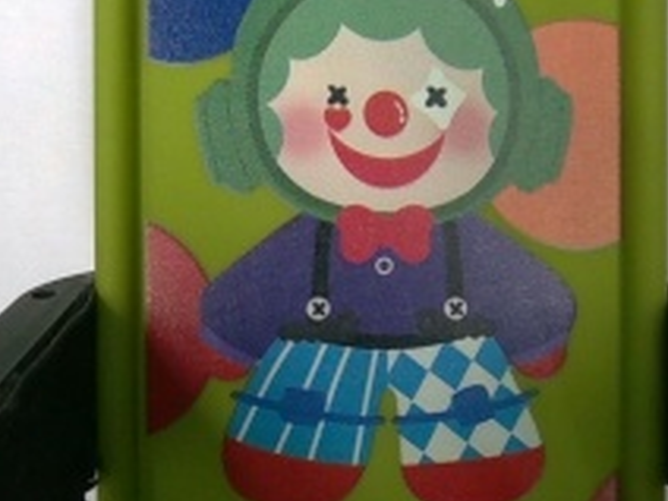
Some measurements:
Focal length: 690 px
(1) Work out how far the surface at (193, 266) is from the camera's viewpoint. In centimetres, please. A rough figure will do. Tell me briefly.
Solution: The z-distance from the camera to the surface at (193, 266) is 8 centimetres.
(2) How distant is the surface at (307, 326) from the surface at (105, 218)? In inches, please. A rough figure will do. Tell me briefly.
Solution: Measured point to point, the surface at (105, 218) and the surface at (307, 326) are 1 inch apart.
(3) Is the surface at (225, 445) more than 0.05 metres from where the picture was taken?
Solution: yes
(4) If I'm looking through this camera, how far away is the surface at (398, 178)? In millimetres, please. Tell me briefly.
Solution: In this image, the depth of the surface at (398, 178) is roughly 83 millimetres.
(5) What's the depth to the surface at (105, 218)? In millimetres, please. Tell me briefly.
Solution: Along the camera's viewing axis, the surface at (105, 218) is 81 millimetres out.
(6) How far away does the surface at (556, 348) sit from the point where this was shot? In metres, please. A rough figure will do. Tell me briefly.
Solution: The surface at (556, 348) has a depth from the camera of 0.08 metres.
